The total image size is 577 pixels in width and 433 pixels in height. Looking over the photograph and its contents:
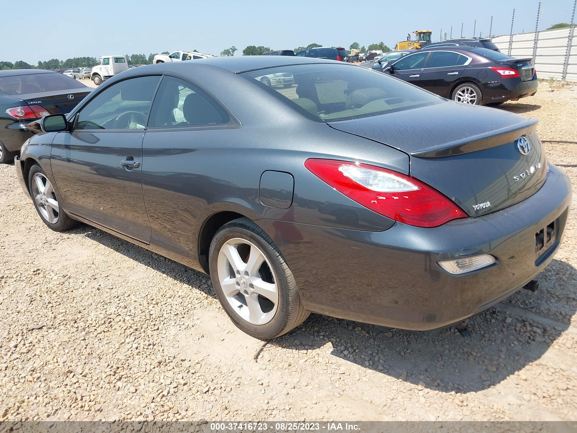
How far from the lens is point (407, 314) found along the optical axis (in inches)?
80.7

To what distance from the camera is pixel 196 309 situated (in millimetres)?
3127

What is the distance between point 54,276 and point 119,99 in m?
1.54

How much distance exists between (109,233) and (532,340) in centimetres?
346

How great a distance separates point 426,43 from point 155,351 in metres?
46.8

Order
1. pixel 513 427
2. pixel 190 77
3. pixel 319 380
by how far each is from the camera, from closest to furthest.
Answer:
pixel 513 427, pixel 319 380, pixel 190 77

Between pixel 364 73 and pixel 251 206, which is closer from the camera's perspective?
pixel 251 206

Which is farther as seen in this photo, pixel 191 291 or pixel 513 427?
pixel 191 291

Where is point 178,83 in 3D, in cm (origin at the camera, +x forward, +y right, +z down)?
(303, -73, -88)

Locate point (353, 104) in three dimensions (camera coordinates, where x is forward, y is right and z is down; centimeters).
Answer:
(269, 38, -66)

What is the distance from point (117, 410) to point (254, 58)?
2395 mm

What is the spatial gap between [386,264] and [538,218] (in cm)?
83

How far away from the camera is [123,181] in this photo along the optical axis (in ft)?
10.7

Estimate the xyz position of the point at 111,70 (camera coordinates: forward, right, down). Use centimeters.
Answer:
(3394, -1316, -1089)

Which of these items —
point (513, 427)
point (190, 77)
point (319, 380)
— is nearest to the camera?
point (513, 427)

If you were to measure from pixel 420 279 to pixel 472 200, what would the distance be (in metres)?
0.42

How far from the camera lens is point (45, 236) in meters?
4.65

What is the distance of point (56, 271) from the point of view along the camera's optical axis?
3824mm

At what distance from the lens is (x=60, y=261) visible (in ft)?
13.2

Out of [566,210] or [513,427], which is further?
[566,210]

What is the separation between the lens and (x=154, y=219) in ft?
10.2

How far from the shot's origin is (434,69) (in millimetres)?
10297

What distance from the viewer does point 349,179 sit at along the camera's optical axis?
2055 millimetres
